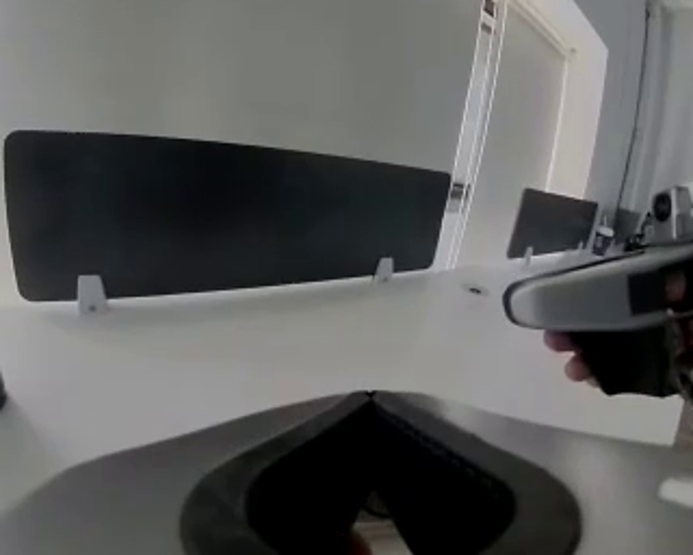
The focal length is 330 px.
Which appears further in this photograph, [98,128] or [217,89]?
[217,89]

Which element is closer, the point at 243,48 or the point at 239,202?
the point at 239,202

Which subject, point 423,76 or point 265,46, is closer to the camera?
point 265,46

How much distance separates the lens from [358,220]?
0.614 meters

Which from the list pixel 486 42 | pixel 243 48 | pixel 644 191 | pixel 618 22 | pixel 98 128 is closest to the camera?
pixel 98 128

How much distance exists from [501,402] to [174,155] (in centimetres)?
54.5

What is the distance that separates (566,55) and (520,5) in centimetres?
53.1

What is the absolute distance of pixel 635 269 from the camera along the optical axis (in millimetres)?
108

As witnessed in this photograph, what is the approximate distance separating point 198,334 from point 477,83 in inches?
44.03

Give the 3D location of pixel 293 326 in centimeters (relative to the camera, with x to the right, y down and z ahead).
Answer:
(-8.2, 7.6, 50.5)

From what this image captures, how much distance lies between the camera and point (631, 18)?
1.257 meters

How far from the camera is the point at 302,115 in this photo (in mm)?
670

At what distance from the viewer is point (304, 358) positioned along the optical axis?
435 mm

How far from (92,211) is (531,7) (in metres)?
1.571

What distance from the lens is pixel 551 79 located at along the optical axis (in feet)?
3.969

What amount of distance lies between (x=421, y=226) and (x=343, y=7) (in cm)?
54.8

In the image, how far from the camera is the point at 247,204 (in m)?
0.494

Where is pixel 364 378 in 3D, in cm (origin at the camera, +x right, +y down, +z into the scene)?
(2.2, 12.9, 41.3)

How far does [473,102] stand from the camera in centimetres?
98.1

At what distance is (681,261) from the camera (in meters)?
0.097

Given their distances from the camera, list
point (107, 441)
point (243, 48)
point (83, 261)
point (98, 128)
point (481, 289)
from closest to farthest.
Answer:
point (107, 441)
point (83, 261)
point (98, 128)
point (243, 48)
point (481, 289)

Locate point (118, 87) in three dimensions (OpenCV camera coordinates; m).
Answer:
(-0.413, -0.320, 0.462)

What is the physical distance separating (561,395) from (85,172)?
71.1 cm
